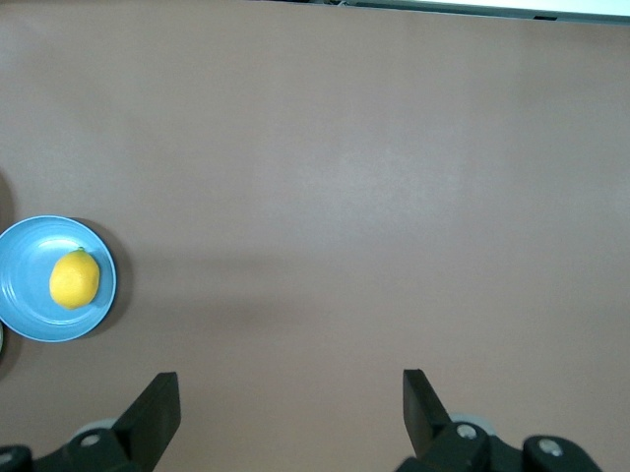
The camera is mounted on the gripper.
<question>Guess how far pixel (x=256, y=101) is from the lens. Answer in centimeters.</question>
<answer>60.5 cm</answer>
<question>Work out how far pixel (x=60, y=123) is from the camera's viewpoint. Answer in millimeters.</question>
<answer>600 mm</answer>
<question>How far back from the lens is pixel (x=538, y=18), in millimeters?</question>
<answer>612 mm</answer>
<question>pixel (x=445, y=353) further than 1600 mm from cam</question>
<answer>no</answer>
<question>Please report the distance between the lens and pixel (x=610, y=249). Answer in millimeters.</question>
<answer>631 mm</answer>
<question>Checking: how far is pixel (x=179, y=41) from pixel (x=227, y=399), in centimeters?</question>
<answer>58.4 cm</answer>
